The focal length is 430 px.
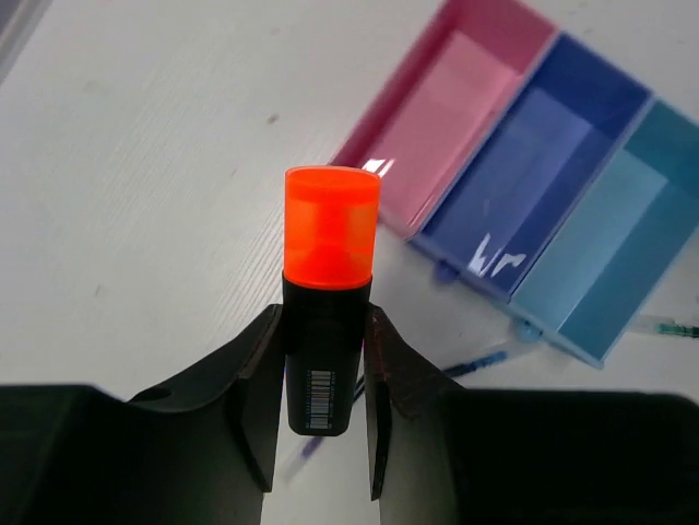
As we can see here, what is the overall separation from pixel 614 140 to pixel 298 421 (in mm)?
271

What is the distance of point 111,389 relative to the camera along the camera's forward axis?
36.4 centimetres

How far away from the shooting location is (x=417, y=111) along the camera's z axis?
1.140 feet

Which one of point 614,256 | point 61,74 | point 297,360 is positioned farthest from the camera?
point 61,74

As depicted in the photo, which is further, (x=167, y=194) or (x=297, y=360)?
(x=167, y=194)

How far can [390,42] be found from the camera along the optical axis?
0.351 metres

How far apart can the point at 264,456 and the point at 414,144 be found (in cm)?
30.0

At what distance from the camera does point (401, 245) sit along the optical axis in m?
0.352

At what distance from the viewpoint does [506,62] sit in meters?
0.339

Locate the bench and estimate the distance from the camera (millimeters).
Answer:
(132, 164), 362 millimeters

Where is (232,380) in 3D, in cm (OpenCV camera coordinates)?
(-2.1, 2.2, 8.3)

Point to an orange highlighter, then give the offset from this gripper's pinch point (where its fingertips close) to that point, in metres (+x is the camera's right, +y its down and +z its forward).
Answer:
[330, 234], offset (0.002, -0.026, -0.030)

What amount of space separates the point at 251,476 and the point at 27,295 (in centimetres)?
38.2

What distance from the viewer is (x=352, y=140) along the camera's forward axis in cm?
31.3

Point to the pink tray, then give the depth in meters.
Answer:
(437, 121), 0.347 meters

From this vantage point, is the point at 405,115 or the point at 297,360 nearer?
the point at 297,360

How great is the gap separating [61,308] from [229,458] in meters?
0.373

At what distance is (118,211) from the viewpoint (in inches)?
14.29

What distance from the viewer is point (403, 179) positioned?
0.349 metres

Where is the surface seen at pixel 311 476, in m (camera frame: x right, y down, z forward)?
(-0.025, 0.175, 0.357)
